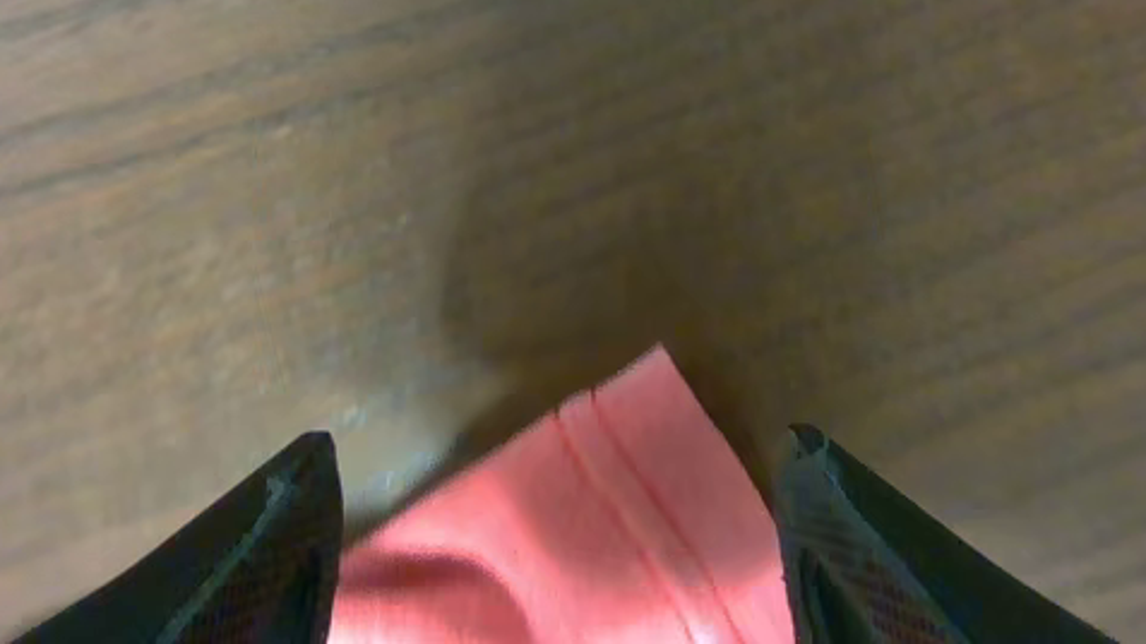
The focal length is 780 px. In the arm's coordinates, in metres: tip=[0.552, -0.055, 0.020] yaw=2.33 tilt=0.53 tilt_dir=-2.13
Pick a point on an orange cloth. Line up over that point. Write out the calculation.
Orange cloth: at (594, 539)
Where the gripper would land: (578, 444)
Offset right in the image ≈ 0.003 m
Offset up in the image ≈ -0.015 m
Image right, in the arm's axes = (cos(yaw), sin(yaw)) = (cos(2.33), sin(2.33)) = (-0.688, 0.725)
Image up, in the arm's axes = (-sin(yaw), cos(yaw)) = (-0.725, -0.688)
Move = offset right × image right + offset up × image up = 0.003 × (-0.688, 0.725) + (-0.015) × (-0.725, -0.688) = (0.009, 0.012) m
Target = tip + move = (0.552, -0.055) + (0.009, 0.012) = (0.561, -0.043) m
Distance to move = √(0.009² + 0.012²) = 0.015 m
Lined up before moving (within 0.02 m)? 0.015 < 0.02, so yes
